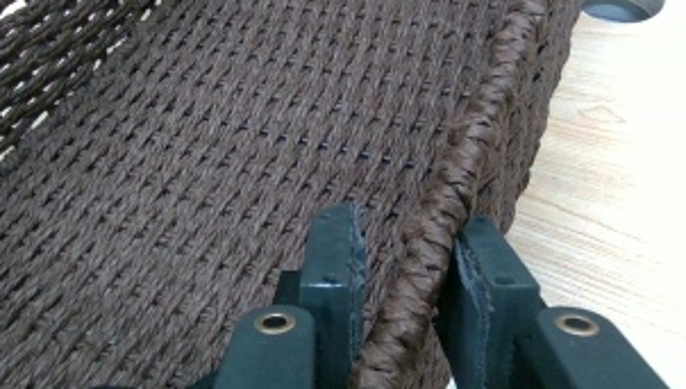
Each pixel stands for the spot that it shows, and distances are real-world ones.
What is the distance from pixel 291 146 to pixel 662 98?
0.186 meters

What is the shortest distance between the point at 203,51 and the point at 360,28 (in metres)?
0.090

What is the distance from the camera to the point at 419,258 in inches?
3.34

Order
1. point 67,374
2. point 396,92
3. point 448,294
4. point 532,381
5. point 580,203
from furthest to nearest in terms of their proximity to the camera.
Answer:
point 396,92 > point 580,203 > point 67,374 > point 448,294 > point 532,381

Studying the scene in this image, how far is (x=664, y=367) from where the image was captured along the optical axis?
0.565 feet

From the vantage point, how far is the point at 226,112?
0.256m

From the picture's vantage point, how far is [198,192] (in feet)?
0.752

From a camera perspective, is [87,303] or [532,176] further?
[532,176]

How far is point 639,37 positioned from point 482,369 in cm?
26.7

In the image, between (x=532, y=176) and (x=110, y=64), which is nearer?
(x=532, y=176)

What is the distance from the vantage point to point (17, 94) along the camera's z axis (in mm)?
259

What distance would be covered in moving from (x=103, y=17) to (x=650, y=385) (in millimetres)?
316

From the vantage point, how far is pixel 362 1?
288 mm

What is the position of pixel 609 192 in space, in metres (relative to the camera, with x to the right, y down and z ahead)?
(0.119, -0.001, 0.217)

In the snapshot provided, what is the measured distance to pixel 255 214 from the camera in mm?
216

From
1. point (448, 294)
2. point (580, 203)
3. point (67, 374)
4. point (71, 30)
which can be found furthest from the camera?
point (71, 30)

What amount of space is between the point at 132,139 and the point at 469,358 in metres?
0.228

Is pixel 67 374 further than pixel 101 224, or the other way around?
pixel 101 224

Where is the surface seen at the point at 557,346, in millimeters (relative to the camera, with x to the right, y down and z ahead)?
(28, 20, 64)

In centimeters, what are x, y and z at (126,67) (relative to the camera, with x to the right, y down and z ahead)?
(-12.5, -7.3, 29.0)

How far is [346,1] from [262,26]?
51mm

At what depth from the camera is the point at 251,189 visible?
22.4 cm

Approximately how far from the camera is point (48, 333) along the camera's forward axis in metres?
0.202
